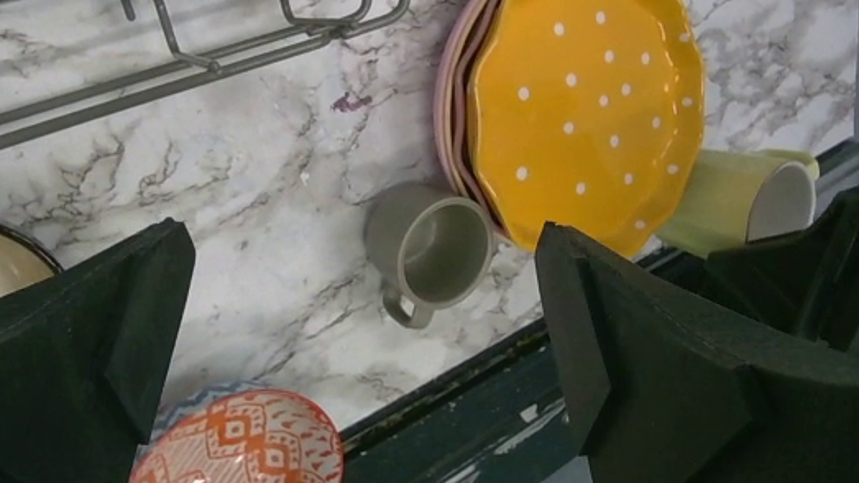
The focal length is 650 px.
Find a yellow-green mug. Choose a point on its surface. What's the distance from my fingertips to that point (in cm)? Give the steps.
Where the fingertips would meet: pixel (362, 241), depth ≈ 14.9 cm
Yellow-green mug: pixel (741, 199), depth ≈ 42.1 cm
Ahead = object depth − fingertip depth = 42.1 − 14.9 = 27.2 cm
Right of the fingertips ≈ 23.7 cm
Down from the fingertips ≈ 0.8 cm
Total distance = √(ahead² + right² + down²) = √(27.2² + 23.7² + 0.8²) = 36.1 cm
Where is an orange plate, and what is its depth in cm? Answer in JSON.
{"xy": [585, 97], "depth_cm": 40.6}
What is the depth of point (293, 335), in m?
0.387
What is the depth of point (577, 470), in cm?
55.6
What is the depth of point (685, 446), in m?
0.077
